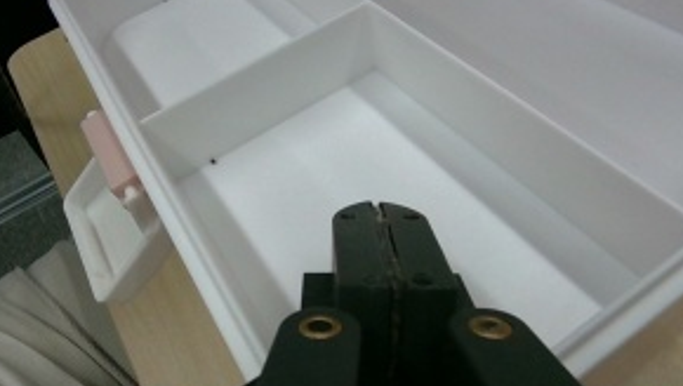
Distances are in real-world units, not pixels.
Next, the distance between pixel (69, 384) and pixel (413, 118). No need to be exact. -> 10 inches.
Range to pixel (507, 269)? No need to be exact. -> 5 inches.
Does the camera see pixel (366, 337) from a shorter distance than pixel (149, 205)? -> Yes.
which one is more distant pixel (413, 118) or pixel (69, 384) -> Pixel (69, 384).
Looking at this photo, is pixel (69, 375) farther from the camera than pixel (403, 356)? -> Yes.
